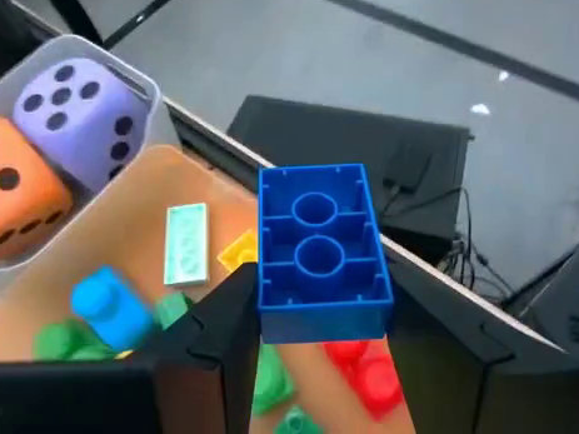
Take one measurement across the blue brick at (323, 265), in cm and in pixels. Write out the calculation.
True span ~ 4.7 cm
Edge pixels: (319, 166), (327, 342)
Apparent span = sqrt((327 - 319)**2 + (342 - 166)**2) = 176 px
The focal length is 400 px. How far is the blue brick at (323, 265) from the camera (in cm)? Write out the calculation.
Depth = focal length * true span / apparent span = 400 * 4.7 / 176 = 10.7 cm
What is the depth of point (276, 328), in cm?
9.2
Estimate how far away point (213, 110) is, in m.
1.49
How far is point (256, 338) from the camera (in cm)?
8.4
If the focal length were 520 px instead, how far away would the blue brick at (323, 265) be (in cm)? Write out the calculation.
Depth = focal length * true span / apparent span = 520 * 4.7 / 176 = 13.9 cm
